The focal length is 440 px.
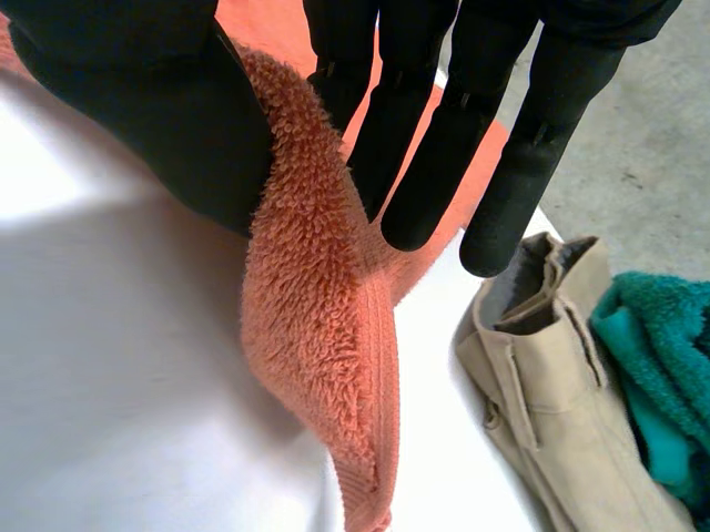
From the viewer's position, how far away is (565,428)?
19.5 centimetres

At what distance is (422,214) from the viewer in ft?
0.42

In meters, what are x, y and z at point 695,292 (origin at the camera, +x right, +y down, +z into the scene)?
(0.159, 0.014, 0.200)

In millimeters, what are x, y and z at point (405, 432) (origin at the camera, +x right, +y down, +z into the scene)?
(24, 75, 193)

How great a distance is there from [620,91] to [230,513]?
0.59m

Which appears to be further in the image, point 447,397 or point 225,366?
point 447,397

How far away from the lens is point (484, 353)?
0.23 meters

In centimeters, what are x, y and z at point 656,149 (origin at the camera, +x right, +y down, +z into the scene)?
(36.3, -13.5, 51.4)

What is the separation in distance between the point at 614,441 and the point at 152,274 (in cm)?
21.5

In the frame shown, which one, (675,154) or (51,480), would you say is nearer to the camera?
(51,480)

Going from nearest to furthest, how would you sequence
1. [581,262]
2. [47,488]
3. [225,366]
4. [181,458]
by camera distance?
[47,488], [181,458], [225,366], [581,262]

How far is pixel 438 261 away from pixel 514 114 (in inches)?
14.91

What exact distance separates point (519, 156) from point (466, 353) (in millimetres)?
152

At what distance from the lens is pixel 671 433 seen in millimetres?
216

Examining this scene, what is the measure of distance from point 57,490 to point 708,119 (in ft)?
2.10

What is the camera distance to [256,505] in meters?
0.13

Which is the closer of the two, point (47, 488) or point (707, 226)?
point (47, 488)

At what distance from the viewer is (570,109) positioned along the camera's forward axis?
0.11 m

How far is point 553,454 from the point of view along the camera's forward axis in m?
0.20

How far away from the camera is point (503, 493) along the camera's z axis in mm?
218

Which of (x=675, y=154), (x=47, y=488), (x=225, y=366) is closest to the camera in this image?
(x=47, y=488)

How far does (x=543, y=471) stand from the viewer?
20.4cm

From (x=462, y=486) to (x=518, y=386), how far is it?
53mm
